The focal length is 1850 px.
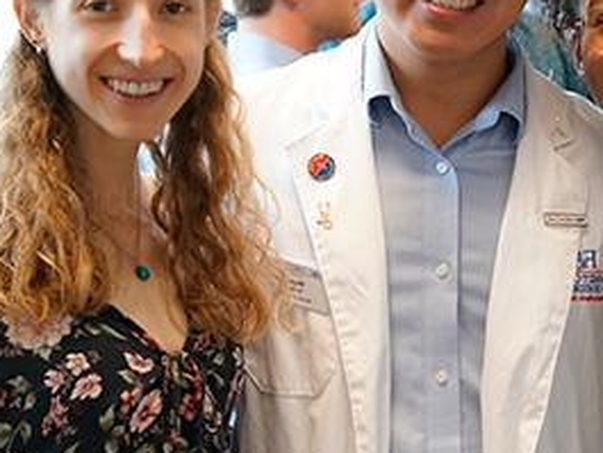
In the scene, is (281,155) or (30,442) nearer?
(30,442)

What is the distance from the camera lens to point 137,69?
2130 millimetres

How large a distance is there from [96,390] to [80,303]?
10cm

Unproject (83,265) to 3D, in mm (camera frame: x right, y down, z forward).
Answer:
(-245, 43, 2113)

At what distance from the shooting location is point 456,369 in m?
2.32

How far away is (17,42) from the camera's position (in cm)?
224

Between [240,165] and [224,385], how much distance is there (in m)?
0.29

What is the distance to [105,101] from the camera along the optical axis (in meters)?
2.15

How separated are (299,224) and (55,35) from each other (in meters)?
0.42

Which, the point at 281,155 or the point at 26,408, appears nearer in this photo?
the point at 26,408

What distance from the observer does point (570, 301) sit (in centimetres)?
234

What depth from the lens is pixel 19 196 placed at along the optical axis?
212 cm

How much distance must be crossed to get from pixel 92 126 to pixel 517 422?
2.08ft

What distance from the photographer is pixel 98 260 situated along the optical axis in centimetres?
218

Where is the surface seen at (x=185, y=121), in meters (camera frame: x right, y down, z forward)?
(-0.15, -0.13, 2.35)

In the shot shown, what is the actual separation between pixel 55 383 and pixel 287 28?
247 cm

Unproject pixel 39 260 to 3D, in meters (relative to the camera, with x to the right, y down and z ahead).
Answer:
(-0.29, 0.04, 2.08)

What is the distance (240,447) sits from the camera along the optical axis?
7.75ft

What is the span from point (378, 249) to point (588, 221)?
286 millimetres

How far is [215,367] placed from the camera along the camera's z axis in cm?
222
